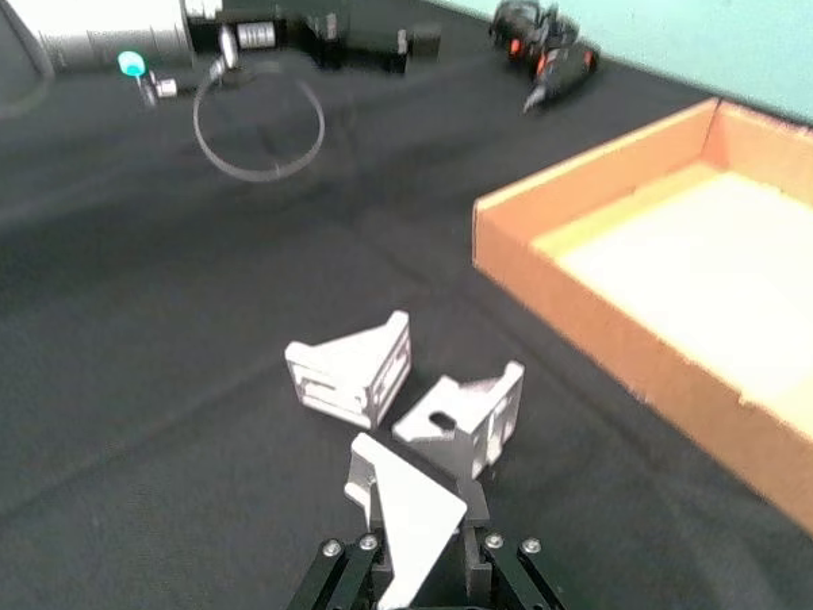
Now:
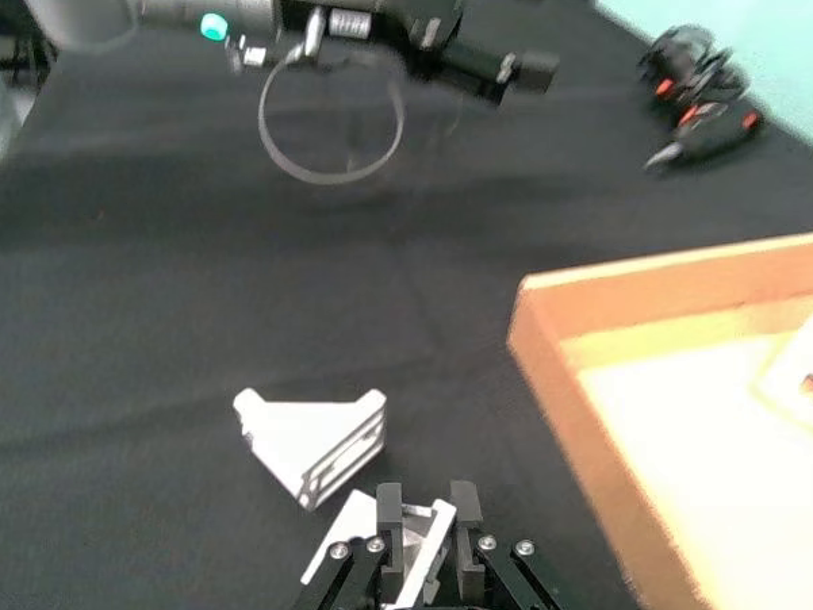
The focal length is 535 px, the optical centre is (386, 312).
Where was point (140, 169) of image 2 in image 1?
[80, 222]
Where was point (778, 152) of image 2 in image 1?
[616, 78]
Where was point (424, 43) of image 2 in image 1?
[329, 36]
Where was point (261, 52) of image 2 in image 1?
[172, 83]
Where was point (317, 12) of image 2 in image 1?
[225, 31]
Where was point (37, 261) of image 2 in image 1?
[17, 324]
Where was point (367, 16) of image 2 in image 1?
[269, 25]
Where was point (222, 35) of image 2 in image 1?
[142, 70]
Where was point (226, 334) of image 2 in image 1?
[235, 328]
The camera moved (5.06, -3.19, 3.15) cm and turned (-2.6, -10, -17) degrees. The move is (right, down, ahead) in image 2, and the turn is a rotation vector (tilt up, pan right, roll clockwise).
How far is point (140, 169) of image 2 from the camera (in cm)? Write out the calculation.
Same point in image 1: (80, 222)
Lens distortion: small
With the camera's turn undone = (80, 222) rotated by (2.6, 10, 17) degrees = (229, 137)
Parallax in x = 229 − 140 = 89 px
Pixels from centre = 229 − 386 = -157 px
Depth = (focal length × move right − pixels from centre × move ahead) / parallax = (535 × 5.06 − (-157) × 3.15) / 89 = (2707.1 − (-494.55)) / 89 = 3201.65 / 89 = 36.0 cm
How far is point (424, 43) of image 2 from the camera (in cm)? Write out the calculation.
Same point in image 1: (329, 36)
Lens distortion: small
With the camera's turn undone = (329, 36) rotated by (2.6, 10, 17) degrees = (511, 11)
Parallax in x = 511 − 424 = 87 px
Pixels from centre = 511 − 386 = 125 px
Depth = (focal length × move right − pixels from centre × move ahead) / parallax = (535 × 5.06 − 125 × 3.15) / 87 = (2707.1 − 393.75) / 87 = 2313.35 / 87 = 26.6 cm
